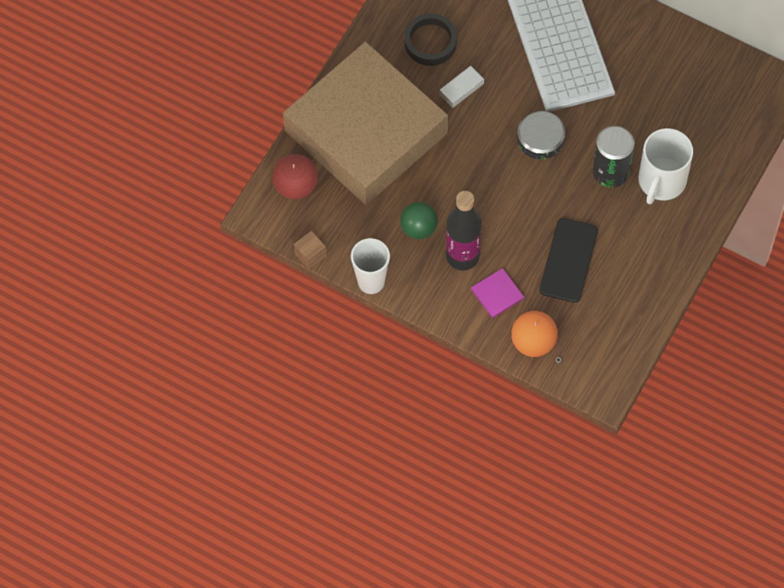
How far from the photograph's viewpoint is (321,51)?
5692mm

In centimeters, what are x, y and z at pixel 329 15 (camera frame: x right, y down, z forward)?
(-13.9, -62.0, 572.8)

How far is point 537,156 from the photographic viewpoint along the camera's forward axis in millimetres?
4625

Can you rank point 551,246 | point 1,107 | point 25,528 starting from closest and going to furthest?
1. point 551,246
2. point 25,528
3. point 1,107

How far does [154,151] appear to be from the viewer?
559.6 centimetres

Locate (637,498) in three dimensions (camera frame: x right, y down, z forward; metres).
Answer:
(0.503, 0.420, 5.270)

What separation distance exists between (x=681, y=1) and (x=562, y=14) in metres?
0.219

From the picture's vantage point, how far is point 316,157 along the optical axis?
4.632 meters

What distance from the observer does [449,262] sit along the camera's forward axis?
4.552 meters

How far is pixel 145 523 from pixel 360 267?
1.002m

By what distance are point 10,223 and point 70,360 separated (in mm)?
350

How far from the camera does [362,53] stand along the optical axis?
4.648 metres

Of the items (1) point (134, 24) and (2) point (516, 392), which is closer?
(2) point (516, 392)

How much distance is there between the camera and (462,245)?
4456 mm

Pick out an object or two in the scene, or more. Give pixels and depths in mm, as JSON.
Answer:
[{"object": "cube", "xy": [310, 249], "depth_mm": 4528}, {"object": "can", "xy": [613, 156], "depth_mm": 4506}]

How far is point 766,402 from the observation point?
5352mm

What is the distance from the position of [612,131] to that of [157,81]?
4.811 feet

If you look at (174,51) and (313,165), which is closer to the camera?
(313,165)
